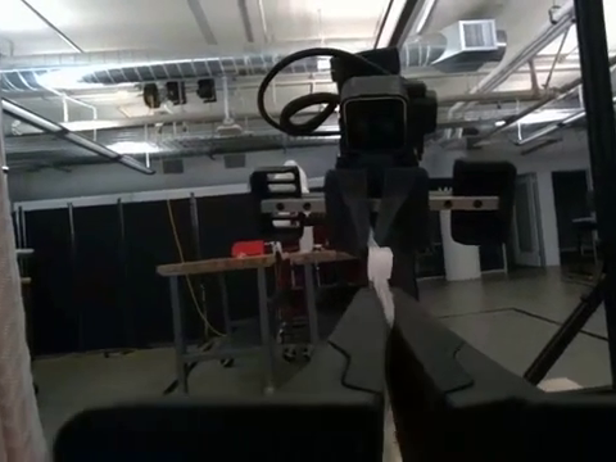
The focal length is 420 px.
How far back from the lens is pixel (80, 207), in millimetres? ~4842 millimetres
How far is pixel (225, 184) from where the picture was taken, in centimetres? ~524.3 centimetres
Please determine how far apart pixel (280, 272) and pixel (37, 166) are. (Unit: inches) ~150.8 inches
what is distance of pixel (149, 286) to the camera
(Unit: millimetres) ~4728 millimetres
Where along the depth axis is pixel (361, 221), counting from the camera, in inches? ~9.9 inches
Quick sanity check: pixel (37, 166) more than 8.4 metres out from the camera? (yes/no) No
